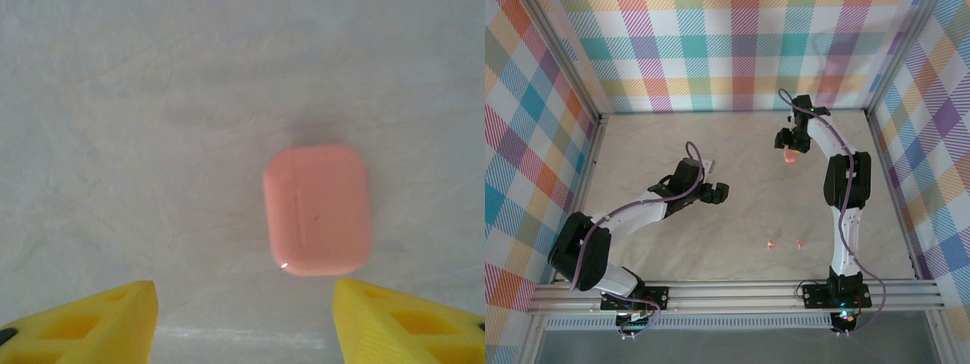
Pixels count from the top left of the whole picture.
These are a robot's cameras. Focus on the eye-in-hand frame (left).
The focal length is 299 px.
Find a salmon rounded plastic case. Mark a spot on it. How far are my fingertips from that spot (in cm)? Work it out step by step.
Where the fingertips would meet: at (243, 295), depth ~ 9.3 cm
Salmon rounded plastic case: at (318, 211), depth ~ 12.9 cm
Ahead = object depth - fingertip depth = 12.9 - 9.3 = 3.6 cm
Right of the fingertips ~ 3.3 cm
Down from the fingertips ~ -2.3 cm
Straight-line distance = sqrt(ahead**2 + right**2 + down**2) = sqrt(3.6**2 + 3.3**2 + (-2.3)**2) = 5.4 cm
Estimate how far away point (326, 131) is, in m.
0.140
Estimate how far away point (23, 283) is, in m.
0.204
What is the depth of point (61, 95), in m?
0.169
